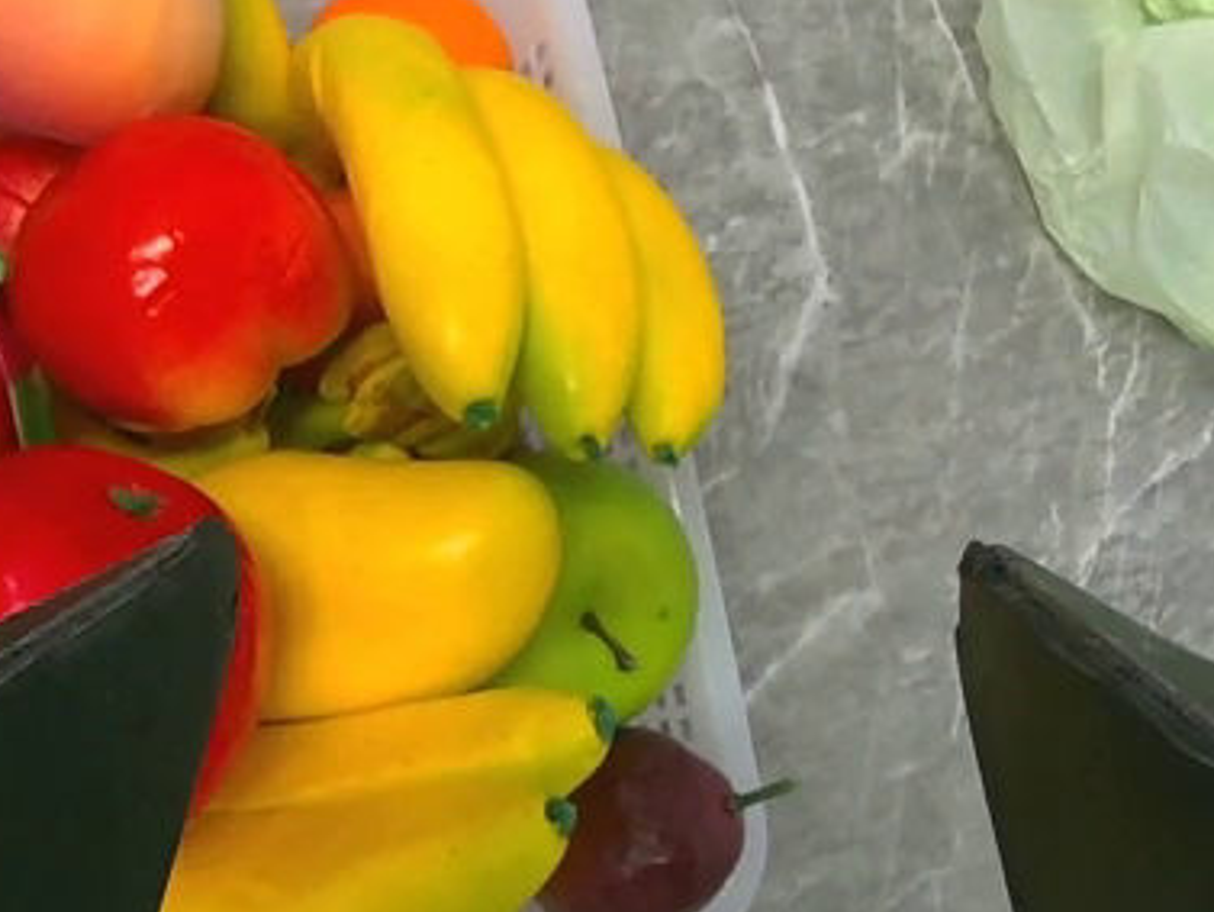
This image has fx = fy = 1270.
Would turning the camera right reduce the error in centring the red apple?
No.
If only the right half of the picture were kept, would the red apple be cropped out?
Yes.
